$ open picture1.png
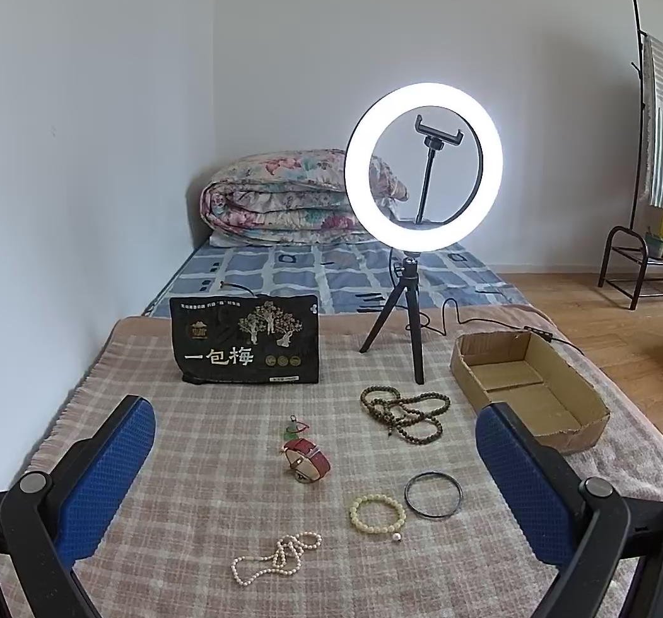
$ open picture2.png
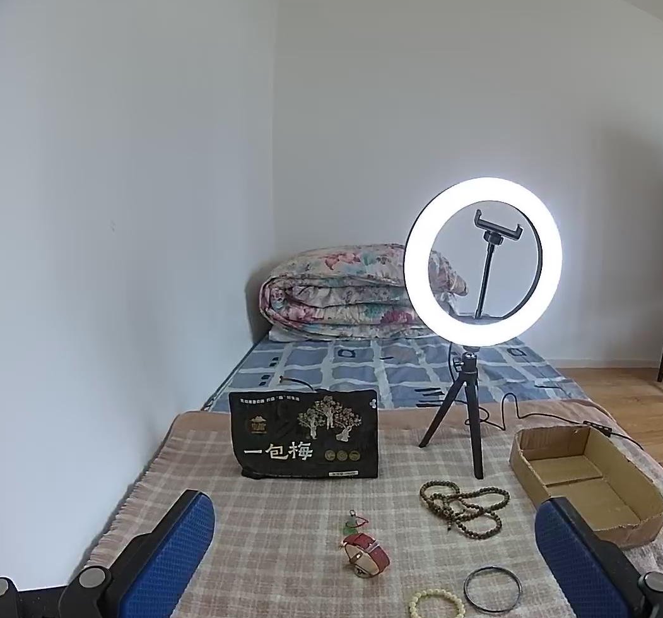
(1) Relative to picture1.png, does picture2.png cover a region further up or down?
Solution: Up.
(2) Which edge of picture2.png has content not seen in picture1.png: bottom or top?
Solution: Top.
